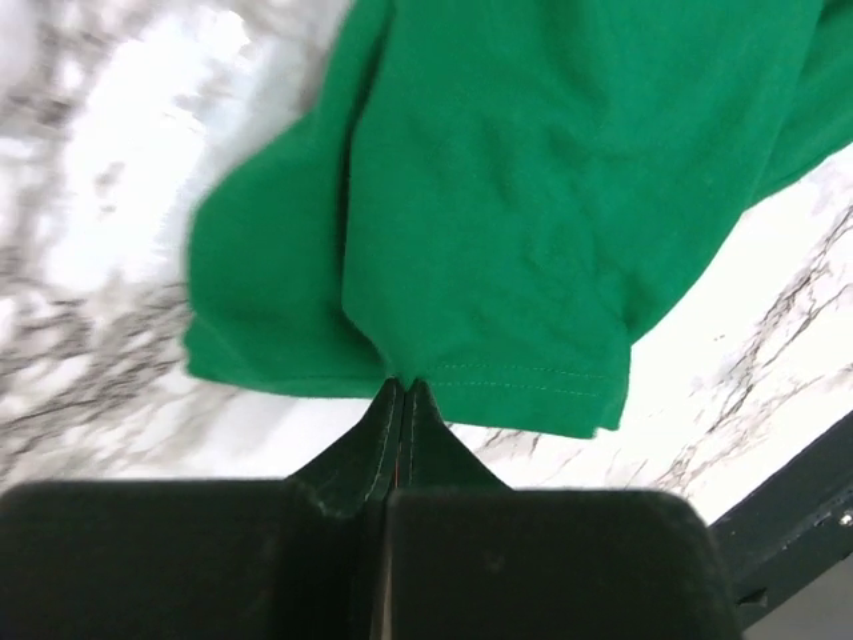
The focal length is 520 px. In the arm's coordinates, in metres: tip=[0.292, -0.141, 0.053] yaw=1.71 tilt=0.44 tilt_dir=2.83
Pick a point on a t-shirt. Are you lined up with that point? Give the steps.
T-shirt: pixel (533, 200)
Spot straight below the gripper: (393, 345)
Gap right in the picture ~ 0.048 m
Gap up in the picture ~ 0.044 m
Picture right, in the arm's axes = (cos(yaw), sin(yaw)) = (cos(1.71), sin(1.71)) = (-0.139, 0.990)
Picture up, in the arm's axes = (-sin(yaw), cos(yaw)) = (-0.990, -0.139)
Move = gap right * picture right + gap up * picture up = 0.048 * (-0.139, 0.990) + 0.044 * (-0.990, -0.139) = (-0.050, 0.041) m
Target = tip + move = (0.292, -0.141) + (-0.050, 0.041) = (0.242, -0.100) m
Distance to move = sqrt((-0.050)**2 + 0.041**2) = 0.065 m
Lined up (within 0.02 m)? 0.065 >= 0.02, so no
